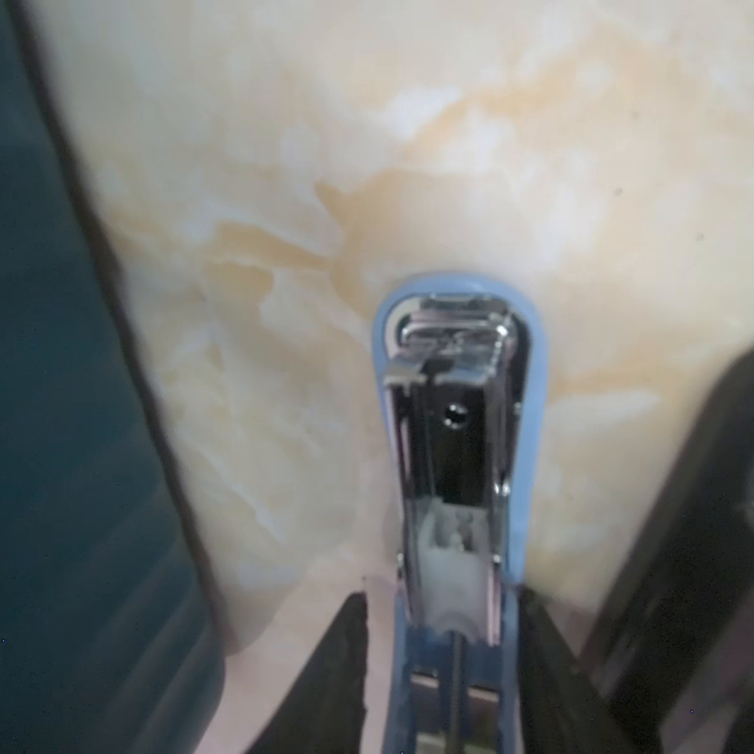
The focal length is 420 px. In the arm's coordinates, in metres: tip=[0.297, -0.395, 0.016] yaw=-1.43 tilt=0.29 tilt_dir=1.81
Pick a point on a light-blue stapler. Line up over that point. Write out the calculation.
Light-blue stapler: pixel (458, 457)
Spot straight below the gripper: (435, 620)
Offset right in the picture ≈ 0.005 m
Offset up in the picture ≈ 0.048 m
Picture right, in the arm's axes = (cos(yaw), sin(yaw)) = (cos(-1.43), sin(-1.43)) = (0.140, -0.990)
Picture up, in the arm's axes = (-sin(yaw), cos(yaw)) = (0.990, 0.140)
Move = offset right × picture right + offset up × picture up = 0.005 × (0.140, -0.990) + 0.048 × (0.990, 0.140) = (0.048, 0.002) m
Target = tip + move = (0.297, -0.395) + (0.048, 0.002) = (0.345, -0.393) m
Length of the move = √(0.048² + 0.002²) = 0.048 m
Lined up before moving (within 0.02 m)? 0.048 ≥ 0.02, so no
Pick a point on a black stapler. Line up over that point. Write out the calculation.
Black stapler: pixel (700, 522)
Spot straight below the gripper: (435, 620)
Offset right in the picture ≈ 0.042 m
Offset up in the picture ≈ 0.040 m
Picture right, in the arm's axes = (cos(yaw), sin(yaw)) = (cos(-1.43), sin(-1.43)) = (0.140, -0.990)
Picture up, in the arm's axes = (-sin(yaw), cos(yaw)) = (0.990, 0.140)
Move = offset right × picture right + offset up × picture up = 0.042 × (0.140, -0.990) + 0.040 × (0.990, 0.140) = (0.045, -0.036) m
Target = tip + move = (0.297, -0.395) + (0.045, -0.036) = (0.342, -0.431) m
Length of the move = √(0.045² + (-0.036)²) = 0.058 m
Lined up before moving (within 0.02 m)? 0.058 ≥ 0.02, so no
